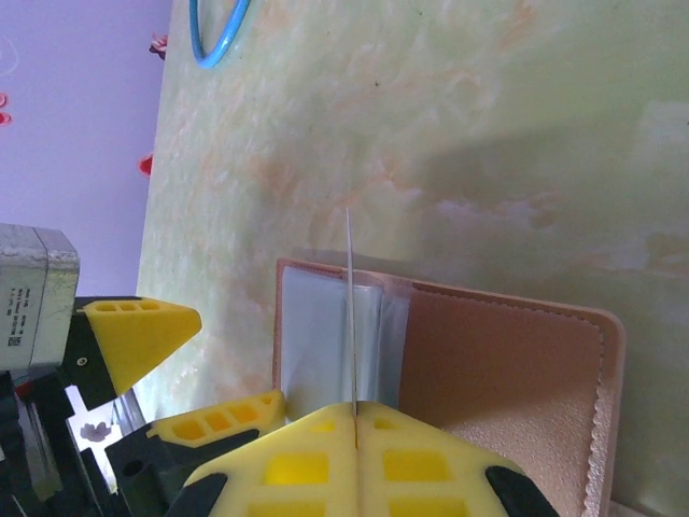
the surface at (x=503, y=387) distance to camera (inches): 4
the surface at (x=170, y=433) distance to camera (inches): 6
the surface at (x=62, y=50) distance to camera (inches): 21
